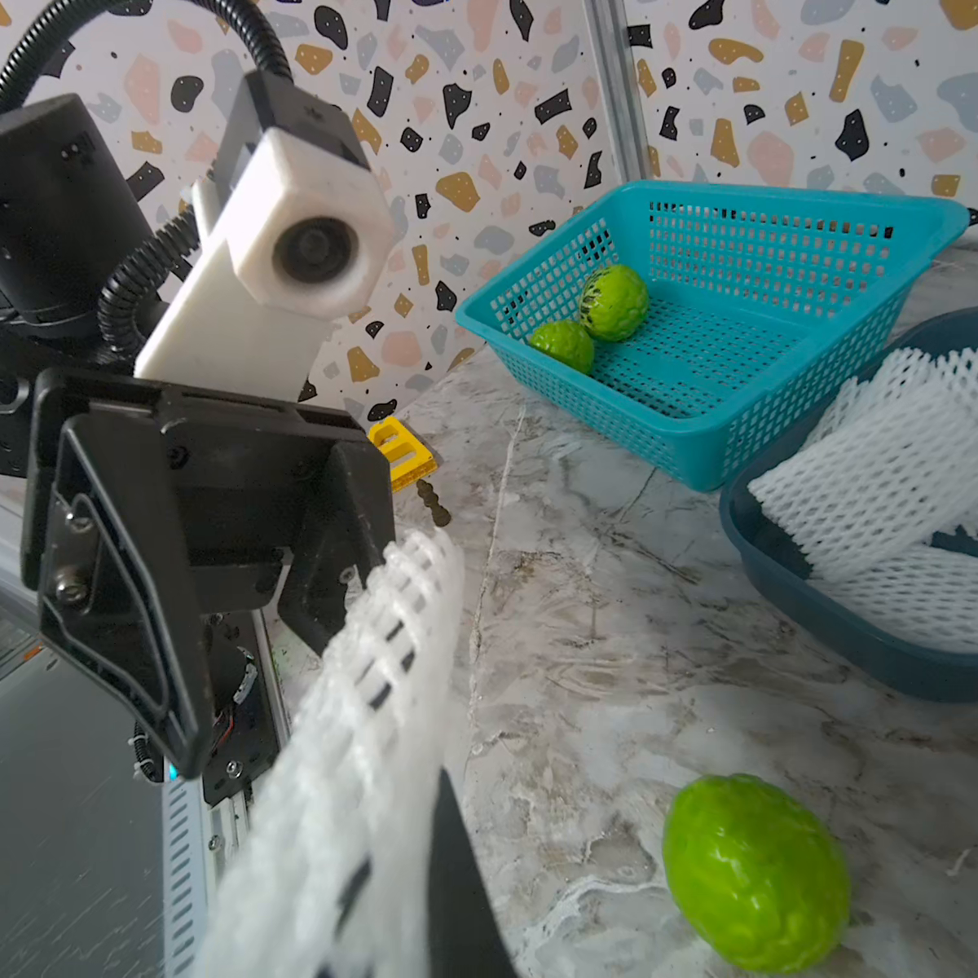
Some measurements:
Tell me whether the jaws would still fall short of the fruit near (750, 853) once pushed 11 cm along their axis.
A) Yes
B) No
B) No
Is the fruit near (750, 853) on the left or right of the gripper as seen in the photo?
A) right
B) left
A) right
